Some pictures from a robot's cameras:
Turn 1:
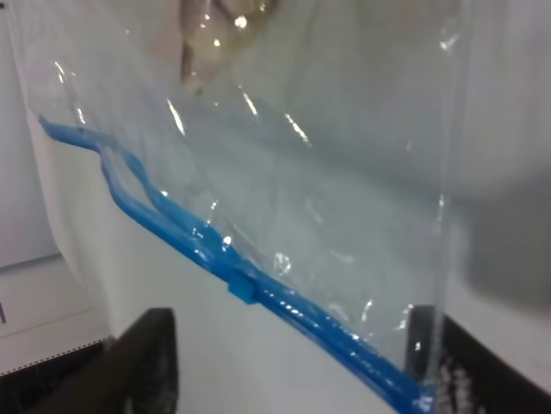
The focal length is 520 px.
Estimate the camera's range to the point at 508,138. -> 12 centimetres
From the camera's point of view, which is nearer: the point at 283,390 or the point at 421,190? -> The point at 421,190
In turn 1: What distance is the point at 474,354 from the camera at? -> 10 centimetres
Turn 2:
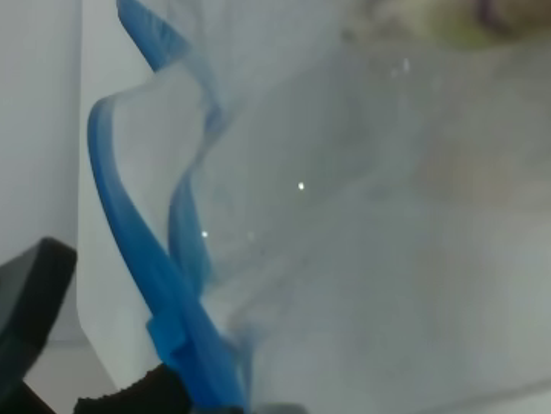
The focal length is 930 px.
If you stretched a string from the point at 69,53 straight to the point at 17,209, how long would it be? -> 15 centimetres
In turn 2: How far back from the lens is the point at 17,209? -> 82 centimetres
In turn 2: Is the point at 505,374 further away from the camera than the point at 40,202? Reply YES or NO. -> NO
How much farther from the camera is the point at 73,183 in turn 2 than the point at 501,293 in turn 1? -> 70 centimetres
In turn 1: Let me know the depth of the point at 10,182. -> 77 centimetres
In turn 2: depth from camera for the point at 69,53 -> 78 centimetres
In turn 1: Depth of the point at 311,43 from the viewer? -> 16 centimetres
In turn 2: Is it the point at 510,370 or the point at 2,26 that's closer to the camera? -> The point at 510,370
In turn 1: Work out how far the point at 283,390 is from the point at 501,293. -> 13 centimetres
